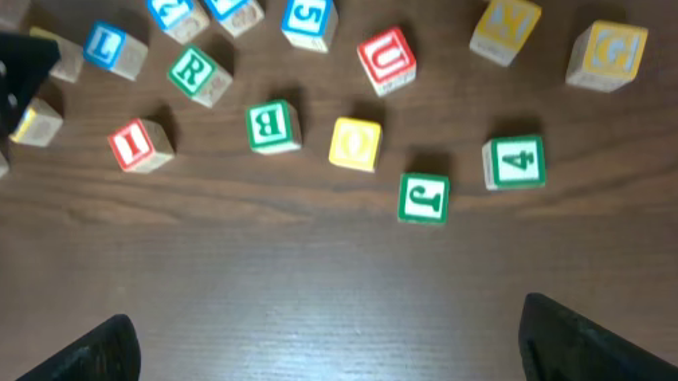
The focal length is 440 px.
Camera-wise, pixel (202, 122) or pixel (586, 77), which is closer? Reply in plain English.

Pixel (586, 77).

Distance of pixel (273, 2) from the lens? Reply in plain English.

About 13.0 in.

Guess how far pixel (95, 86) is from the lens. Reply in plain English.

Around 13.8 in.

Could you check if pixel (202, 258) is closer to the camera than 30 in? (Y/N)

Y

how far away is pixel (289, 112) from the camera in this shot
Reply in plain English.

Around 11.7 in.

I'd like the distance from the camera to pixel (126, 66). Reply in plain English.

Depth: 12.9 in.

